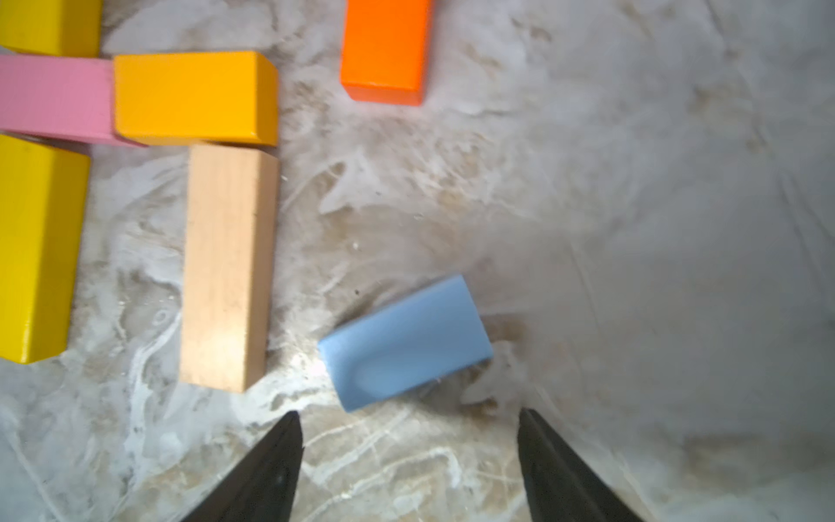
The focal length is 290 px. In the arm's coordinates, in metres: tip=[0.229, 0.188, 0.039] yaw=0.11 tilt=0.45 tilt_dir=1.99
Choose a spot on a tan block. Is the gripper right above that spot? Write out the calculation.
Tan block: at (227, 267)
Spot straight below the gripper: (422, 387)
Offset right in the image ≈ -0.075 m
Offset up in the image ≈ 0.047 m
Image right, in the arm's axes = (cos(yaw), sin(yaw)) = (cos(0.11), sin(0.11)) = (0.994, 0.110)
Image up, in the arm's axes = (-sin(yaw), cos(yaw)) = (-0.110, 0.994)
Move = offset right × image right + offset up × image up = -0.075 × (0.994, 0.110) + 0.047 × (-0.110, 0.994) = (-0.080, 0.038) m
Goal = tip + move = (0.229, 0.188) + (-0.080, 0.038) = (0.149, 0.226) m
Distance to move = √((-0.080)² + 0.038²) = 0.089 m
Lined up (within 0.02 m)? 0.089 ≥ 0.02, so no
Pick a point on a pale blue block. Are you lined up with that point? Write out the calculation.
Pale blue block: at (405, 337)
Spot straight below the gripper: (422, 387)
Offset right in the image ≈ -0.005 m
Offset up in the image ≈ 0.024 m
Image right, in the arm's axes = (cos(yaw), sin(yaw)) = (cos(0.11), sin(0.11)) = (0.994, 0.110)
Image up, in the arm's axes = (-sin(yaw), cos(yaw)) = (-0.110, 0.994)
Move = offset right × image right + offset up × image up = -0.005 × (0.994, 0.110) + 0.024 × (-0.110, 0.994) = (-0.008, 0.023) m
Goal = tip + move = (0.229, 0.188) + (-0.008, 0.023) = (0.221, 0.211) m
Distance to move = √((-0.008)² + 0.023²) = 0.024 m
Lined up (within 0.02 m)? 0.024 ≥ 0.02, so no
